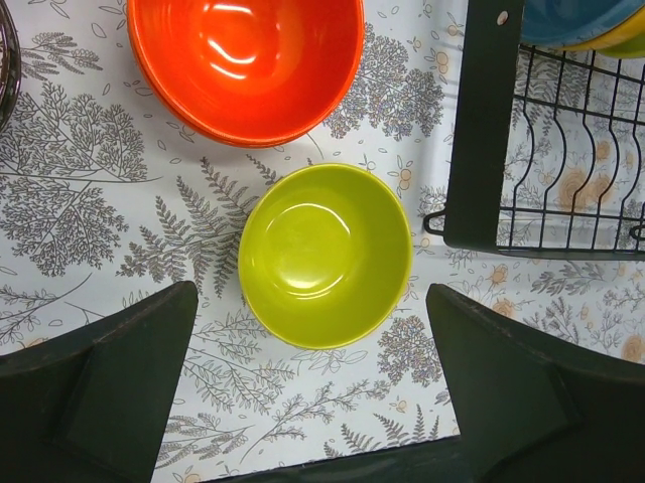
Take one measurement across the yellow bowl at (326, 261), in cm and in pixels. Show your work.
Physical span ≈ 11.0 cm
Edges: (260, 321), (390, 191)
Span in pixels = √((390 − 260)² + (321 − 191)²) = 184 px
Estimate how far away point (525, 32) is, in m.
0.28
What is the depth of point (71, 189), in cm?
22.5
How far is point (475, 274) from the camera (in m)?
0.35
